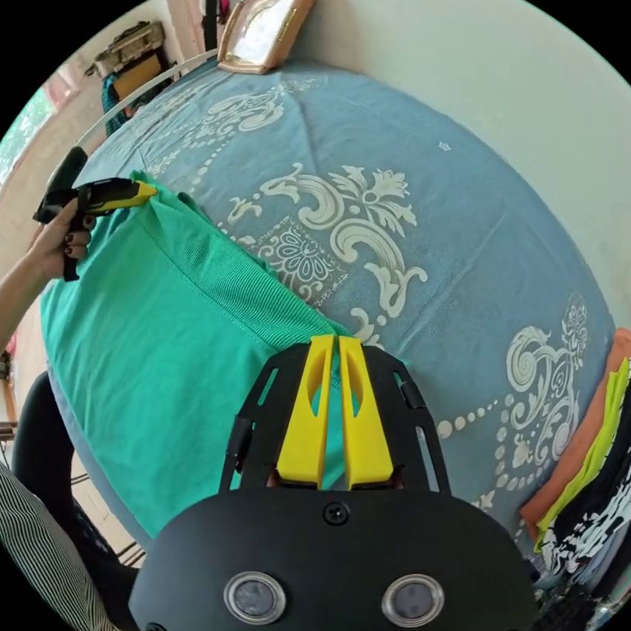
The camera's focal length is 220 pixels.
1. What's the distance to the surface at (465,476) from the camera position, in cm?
23.4 cm
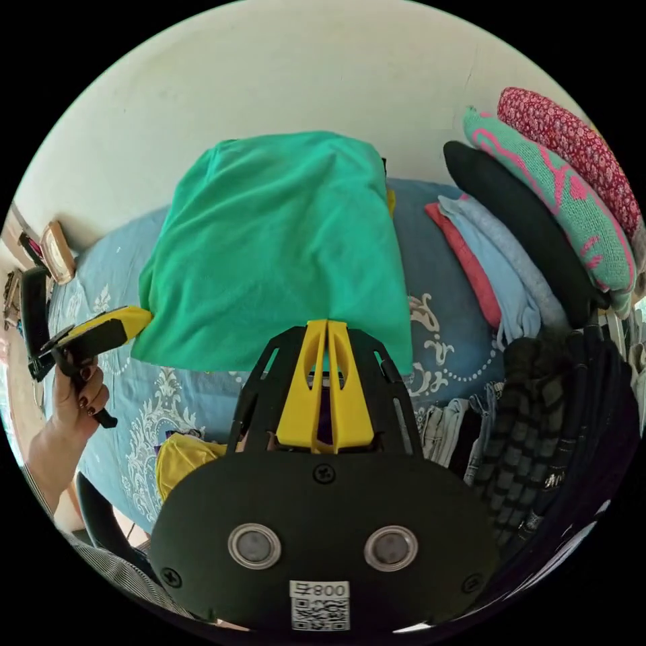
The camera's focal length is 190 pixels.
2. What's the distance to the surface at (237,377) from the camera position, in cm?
29.0 cm
